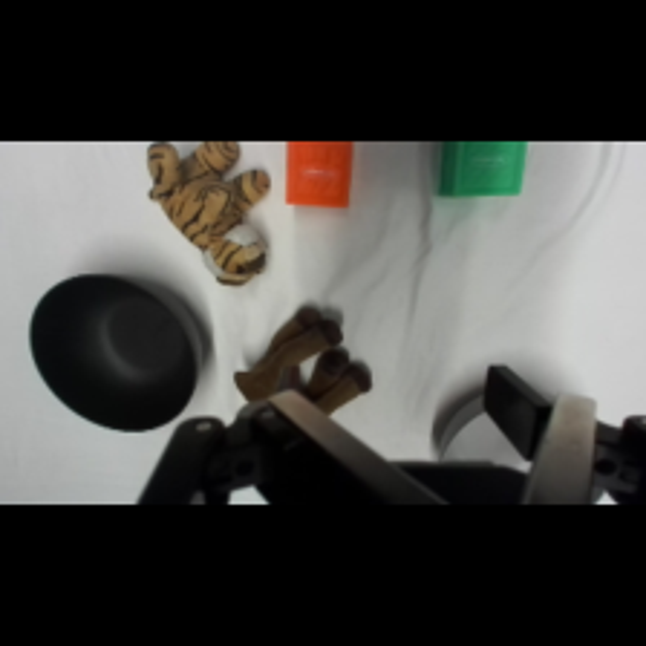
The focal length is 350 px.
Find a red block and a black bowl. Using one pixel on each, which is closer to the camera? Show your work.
Red block: pixel (318, 174), depth ≈ 29.4 cm
Black bowl: pixel (116, 350), depth ≈ 42.1 cm
Compare the depths: 29.4 < 42.1
Closer: red block
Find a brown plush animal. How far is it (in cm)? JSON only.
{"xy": [286, 361], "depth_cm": 37.3}
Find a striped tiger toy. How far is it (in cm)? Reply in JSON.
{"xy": [206, 203], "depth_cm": 30.9}
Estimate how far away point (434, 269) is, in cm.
36.2
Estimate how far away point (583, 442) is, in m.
0.085
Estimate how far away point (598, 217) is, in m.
0.335
